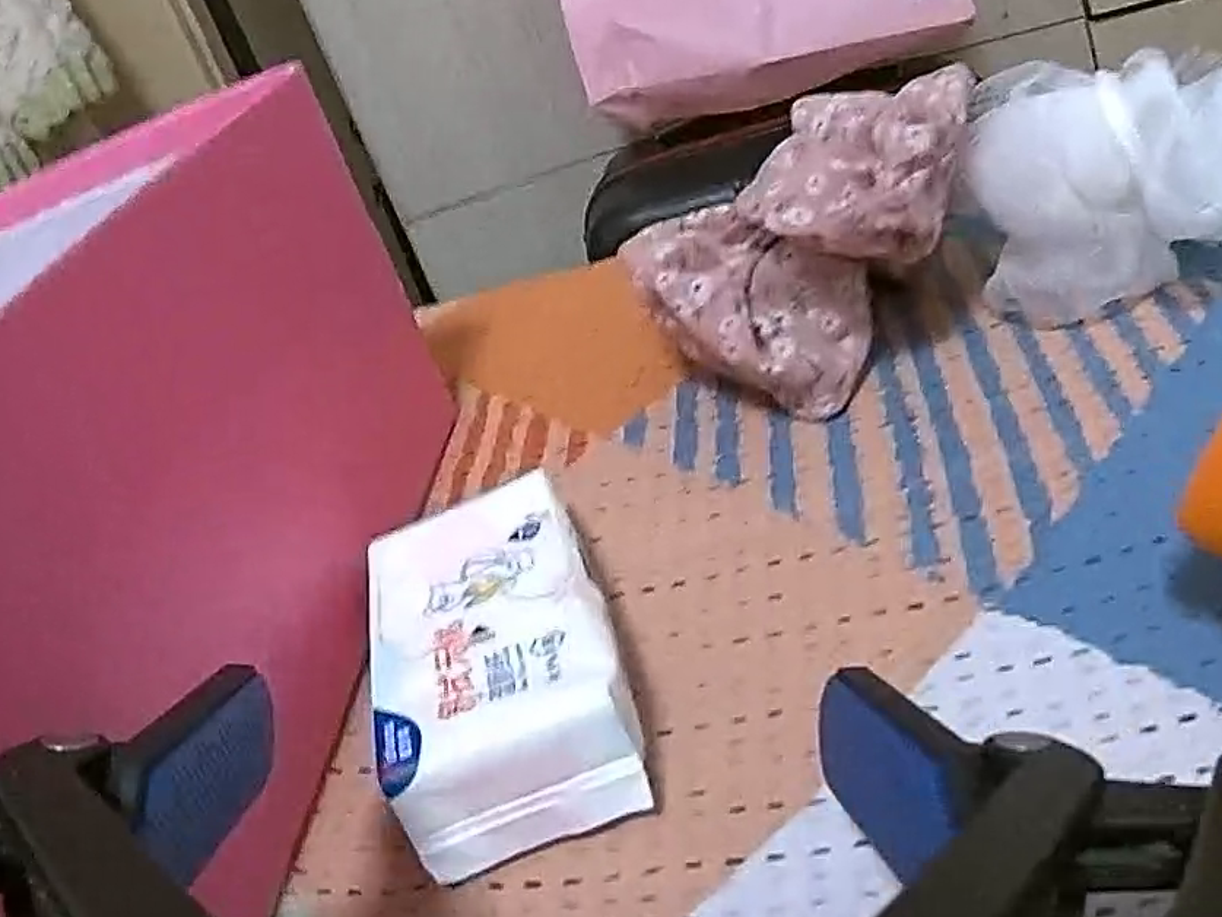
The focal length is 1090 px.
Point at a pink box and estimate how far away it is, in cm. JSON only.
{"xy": [88, 447], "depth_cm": 15.7}
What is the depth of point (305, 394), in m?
0.228
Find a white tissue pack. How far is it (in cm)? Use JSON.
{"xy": [510, 738], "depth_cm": 16.6}
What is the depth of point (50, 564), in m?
0.143
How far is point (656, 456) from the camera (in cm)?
26.0
